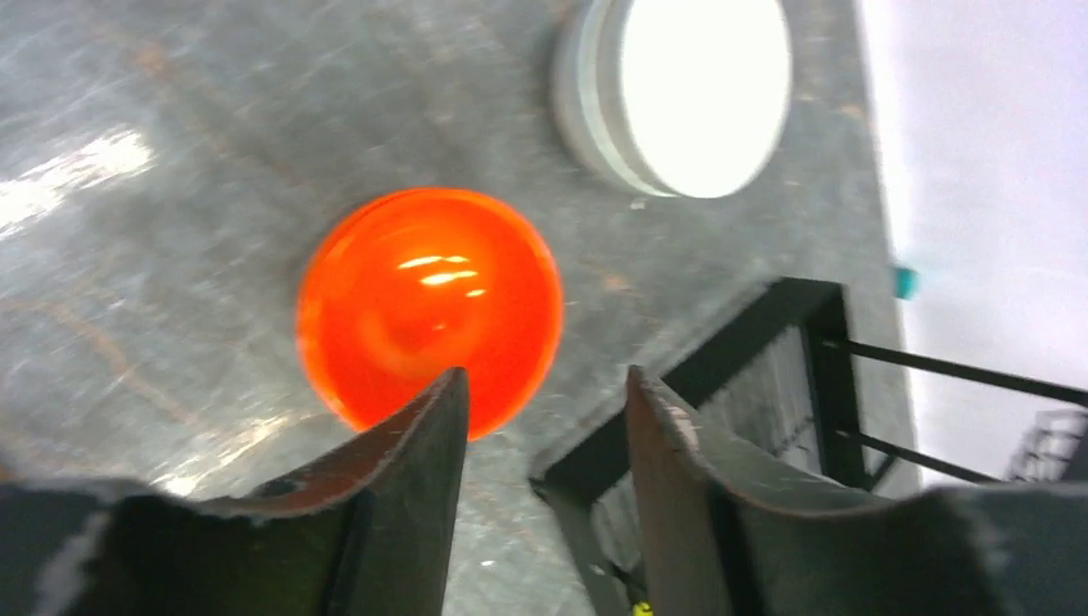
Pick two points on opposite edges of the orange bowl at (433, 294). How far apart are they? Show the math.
True size ≈ 11.4 cm
Edges: (300, 301), (560, 322)
Size in pixels = sqrt((560 - 300)^2 + (322 - 301)^2) = 261 px
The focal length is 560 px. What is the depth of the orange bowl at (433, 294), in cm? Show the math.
Depth = focal length * true size / size in pixels = 560 * 11.4 / 261 = 24.5 cm
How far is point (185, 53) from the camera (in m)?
0.223
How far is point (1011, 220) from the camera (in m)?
0.542
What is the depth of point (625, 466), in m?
0.318
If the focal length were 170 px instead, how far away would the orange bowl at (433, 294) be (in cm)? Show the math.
Depth = focal length * true size / size in pixels = 170 * 11.4 / 261 = 7.4 cm
